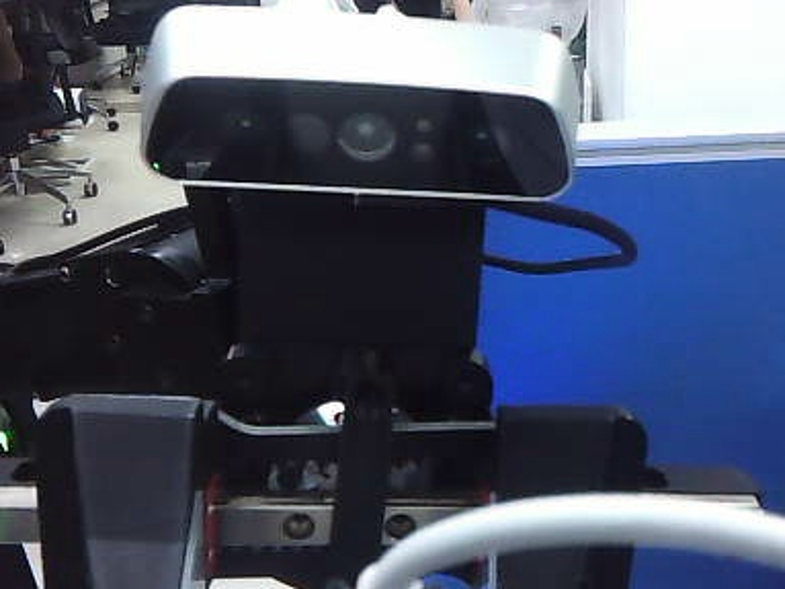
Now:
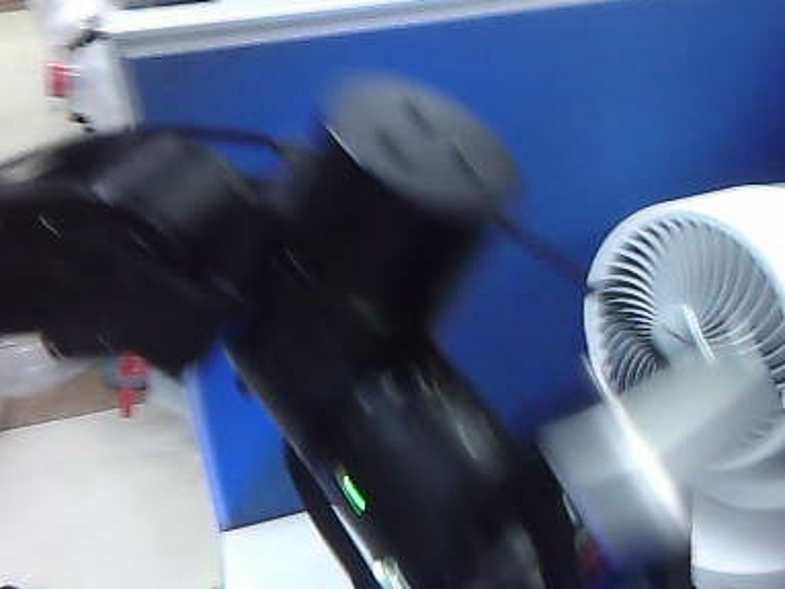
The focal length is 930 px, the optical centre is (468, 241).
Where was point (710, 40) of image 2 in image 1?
out of view
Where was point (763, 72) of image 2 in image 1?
out of view
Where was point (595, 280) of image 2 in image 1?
out of view
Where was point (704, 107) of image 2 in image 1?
out of view
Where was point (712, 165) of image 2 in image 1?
out of view
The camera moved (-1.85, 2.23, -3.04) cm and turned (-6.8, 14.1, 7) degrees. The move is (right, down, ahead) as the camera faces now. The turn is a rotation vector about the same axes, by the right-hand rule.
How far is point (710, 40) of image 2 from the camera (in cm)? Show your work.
Same point in image 1: out of view, so can't triangulate
Depth by eye: about 69.2 cm
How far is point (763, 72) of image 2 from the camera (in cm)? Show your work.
Same point in image 1: out of view, so can't triangulate
Depth by eye: about 72.0 cm
